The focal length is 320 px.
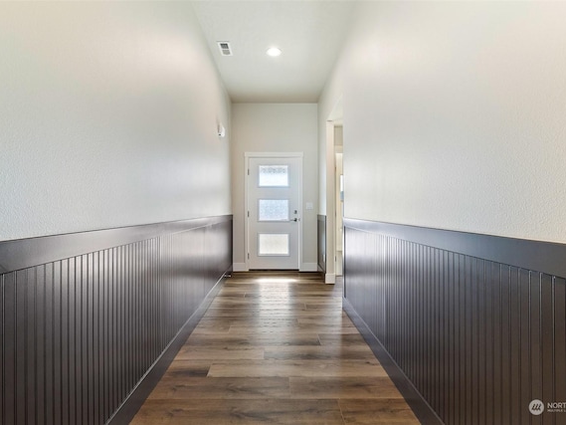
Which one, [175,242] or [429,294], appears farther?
[175,242]

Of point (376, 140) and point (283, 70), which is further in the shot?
point (283, 70)

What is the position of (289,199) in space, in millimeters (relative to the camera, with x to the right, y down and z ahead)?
(114, -209, 5257)

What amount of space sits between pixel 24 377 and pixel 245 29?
10.0 feet

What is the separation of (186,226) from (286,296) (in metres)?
1.74

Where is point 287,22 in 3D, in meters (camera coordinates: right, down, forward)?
(0.04, -1.70, 2.89)

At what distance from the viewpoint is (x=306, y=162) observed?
17.1 feet

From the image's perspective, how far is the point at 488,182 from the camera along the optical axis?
3.36ft

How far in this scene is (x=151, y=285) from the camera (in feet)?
5.89

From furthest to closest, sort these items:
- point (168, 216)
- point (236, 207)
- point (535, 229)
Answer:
point (236, 207) → point (168, 216) → point (535, 229)

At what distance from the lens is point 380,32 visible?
2.08 meters

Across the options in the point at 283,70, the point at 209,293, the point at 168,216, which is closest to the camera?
the point at 168,216

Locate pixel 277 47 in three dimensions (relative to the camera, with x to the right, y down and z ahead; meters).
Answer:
(-0.06, -1.71, 3.35)

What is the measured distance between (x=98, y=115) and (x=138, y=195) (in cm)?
47

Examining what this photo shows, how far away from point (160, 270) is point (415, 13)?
6.33ft

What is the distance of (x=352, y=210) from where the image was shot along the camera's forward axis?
117 inches

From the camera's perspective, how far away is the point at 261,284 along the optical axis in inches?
172

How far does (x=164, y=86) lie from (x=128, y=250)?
1.09 m

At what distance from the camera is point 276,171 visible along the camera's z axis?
5255 millimetres

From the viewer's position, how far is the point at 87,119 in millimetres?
1184

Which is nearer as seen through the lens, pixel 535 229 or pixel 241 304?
pixel 535 229

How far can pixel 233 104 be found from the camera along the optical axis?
5.22m

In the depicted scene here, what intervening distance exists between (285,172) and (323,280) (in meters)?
1.81
